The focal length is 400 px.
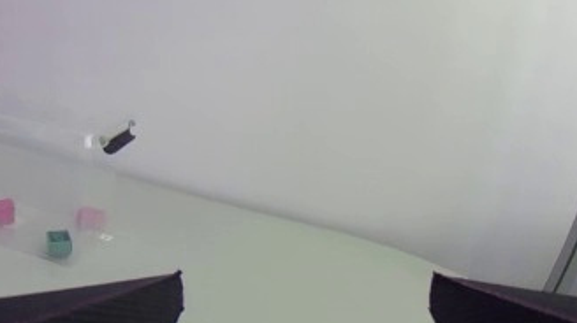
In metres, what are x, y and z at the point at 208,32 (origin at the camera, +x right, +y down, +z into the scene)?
(-0.157, -0.251, 0.740)

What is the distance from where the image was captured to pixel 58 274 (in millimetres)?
417

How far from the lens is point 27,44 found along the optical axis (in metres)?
0.750

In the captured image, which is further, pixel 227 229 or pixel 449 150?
pixel 449 150

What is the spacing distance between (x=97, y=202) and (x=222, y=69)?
1.248 ft

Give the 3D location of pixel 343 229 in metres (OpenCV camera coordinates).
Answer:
(0.115, 0.141, 0.821)

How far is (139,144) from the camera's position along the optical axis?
79.4cm

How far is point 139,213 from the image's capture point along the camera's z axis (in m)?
0.650

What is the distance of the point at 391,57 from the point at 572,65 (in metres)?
0.437

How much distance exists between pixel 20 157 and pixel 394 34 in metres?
0.660

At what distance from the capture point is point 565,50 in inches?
27.96

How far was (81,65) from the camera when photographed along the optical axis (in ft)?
2.491

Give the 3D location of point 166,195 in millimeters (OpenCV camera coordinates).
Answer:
(-239, 65, 754)

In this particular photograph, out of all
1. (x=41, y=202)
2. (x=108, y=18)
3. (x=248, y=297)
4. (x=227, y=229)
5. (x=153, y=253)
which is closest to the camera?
(x=41, y=202)

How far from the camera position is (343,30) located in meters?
0.731

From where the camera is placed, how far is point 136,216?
62.9 cm

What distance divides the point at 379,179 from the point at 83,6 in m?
0.728

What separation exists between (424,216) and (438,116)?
21.5 cm

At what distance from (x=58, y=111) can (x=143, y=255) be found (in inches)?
10.34

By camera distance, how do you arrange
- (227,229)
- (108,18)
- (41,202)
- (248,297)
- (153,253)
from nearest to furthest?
(41,202)
(248,297)
(153,253)
(227,229)
(108,18)

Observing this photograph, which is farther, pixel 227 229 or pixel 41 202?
pixel 227 229

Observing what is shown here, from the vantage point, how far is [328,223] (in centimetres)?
81.9

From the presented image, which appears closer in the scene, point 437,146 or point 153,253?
point 153,253
